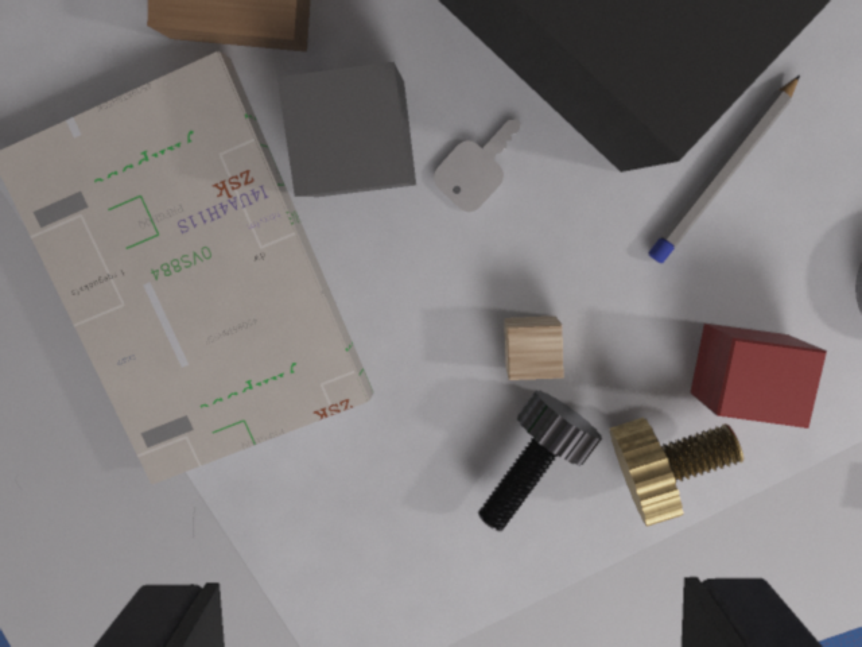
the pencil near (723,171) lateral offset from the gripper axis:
Right by 128 mm
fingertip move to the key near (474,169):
Right by 14 mm, then up by 75 mm, then forward by 253 mm
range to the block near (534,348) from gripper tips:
234 mm
